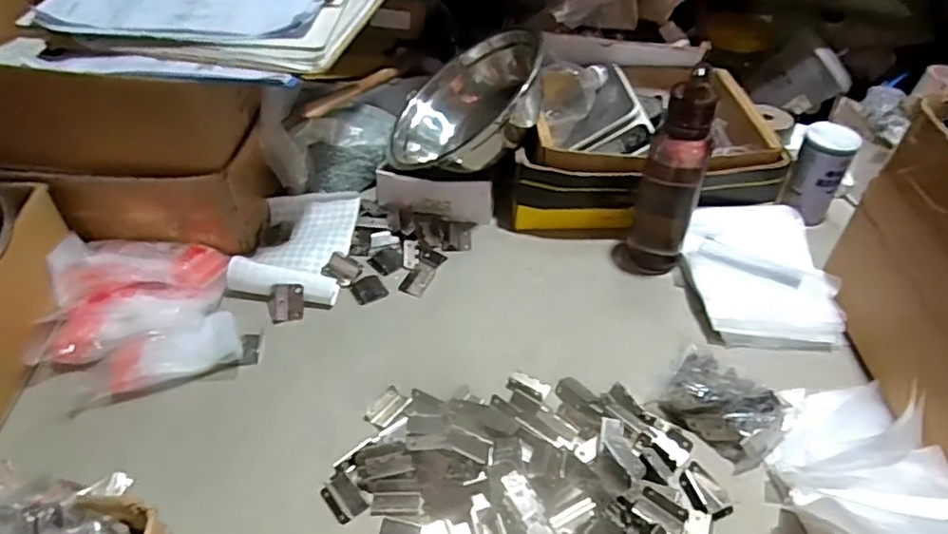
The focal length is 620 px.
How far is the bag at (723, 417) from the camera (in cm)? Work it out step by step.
Opposite edges: (674, 367), (774, 448)
Actual span ≈ 12.6 cm
Span in pixels = sqrt((774 - 674)^2 + (448 - 367)^2) = 129 px
Distance = focal length * actual span / span in pixels = 620 * 12.6 / 129 = 60.6 cm
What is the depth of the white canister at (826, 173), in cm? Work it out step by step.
Opposite edges: (851, 129), (804, 223)
Actual span ≈ 14.2 cm
Span in pixels = sqrt((851 - 804)^2 + (223 - 129)^2) = 105 px
Distance = focal length * actual span / span in pixels = 620 * 14.2 / 105 = 83.8 cm
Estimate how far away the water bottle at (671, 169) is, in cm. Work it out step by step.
Opposite edges: (710, 66), (635, 273)
Actual span ≈ 25.4 cm
Span in pixels = sqrt((710 - 635)^2 + (273 - 66)^2) = 220 px
Distance = focal length * actual span / span in pixels = 620 * 25.4 / 220 = 71.6 cm
